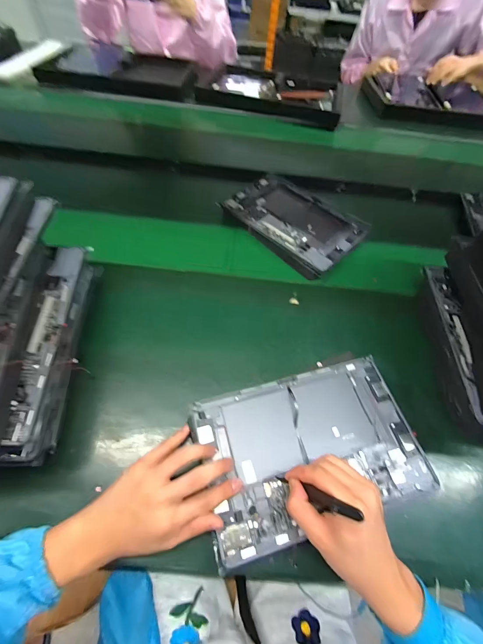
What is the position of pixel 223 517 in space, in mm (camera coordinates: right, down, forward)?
(-19, 203, 300)

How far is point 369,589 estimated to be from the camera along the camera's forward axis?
0.25 meters

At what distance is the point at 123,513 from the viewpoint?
0.27 m

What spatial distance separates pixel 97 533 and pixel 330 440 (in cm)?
26.2

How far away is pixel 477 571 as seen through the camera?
1.017 ft

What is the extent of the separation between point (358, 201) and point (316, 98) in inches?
18.23

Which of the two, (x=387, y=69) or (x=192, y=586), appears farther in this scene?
(x=387, y=69)

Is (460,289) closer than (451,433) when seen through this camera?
No

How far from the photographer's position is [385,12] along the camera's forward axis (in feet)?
3.34

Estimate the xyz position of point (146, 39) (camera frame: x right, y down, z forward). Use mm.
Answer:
(-346, -1030, 1051)

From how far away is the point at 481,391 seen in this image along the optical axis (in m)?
0.37

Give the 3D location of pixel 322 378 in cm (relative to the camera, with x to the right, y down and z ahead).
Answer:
(10.9, 7.7, 39.0)

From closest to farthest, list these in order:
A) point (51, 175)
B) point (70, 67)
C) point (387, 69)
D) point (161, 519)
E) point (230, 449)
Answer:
point (161, 519) → point (230, 449) → point (51, 175) → point (70, 67) → point (387, 69)

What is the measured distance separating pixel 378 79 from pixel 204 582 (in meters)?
1.48

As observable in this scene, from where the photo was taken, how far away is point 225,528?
0.29 meters

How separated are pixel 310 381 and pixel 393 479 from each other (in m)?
0.14

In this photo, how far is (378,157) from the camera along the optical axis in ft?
3.24

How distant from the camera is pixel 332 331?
0.45 meters

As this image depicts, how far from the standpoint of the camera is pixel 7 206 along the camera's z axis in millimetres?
302

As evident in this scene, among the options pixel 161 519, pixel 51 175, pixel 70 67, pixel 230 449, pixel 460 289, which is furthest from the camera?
pixel 70 67

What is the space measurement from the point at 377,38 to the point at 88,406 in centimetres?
153.9

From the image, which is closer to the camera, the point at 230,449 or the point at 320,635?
the point at 230,449

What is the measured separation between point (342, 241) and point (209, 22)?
0.94 meters
